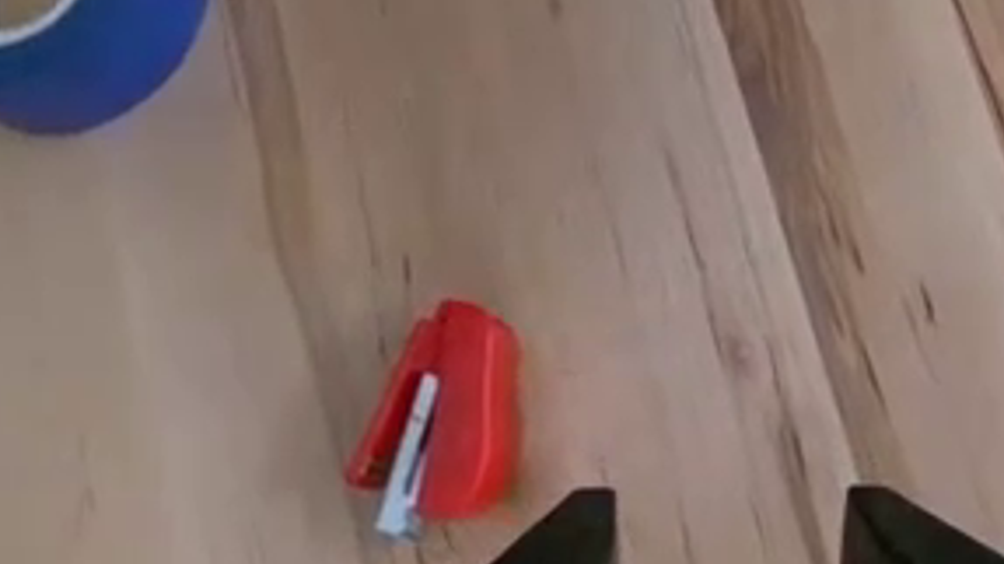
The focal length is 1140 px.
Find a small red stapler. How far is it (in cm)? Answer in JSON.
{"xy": [442, 443], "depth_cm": 20.4}
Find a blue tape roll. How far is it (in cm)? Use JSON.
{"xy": [50, 75], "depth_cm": 22.1}
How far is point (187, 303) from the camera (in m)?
0.23
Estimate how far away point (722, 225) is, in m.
0.22
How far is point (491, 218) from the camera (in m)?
0.23
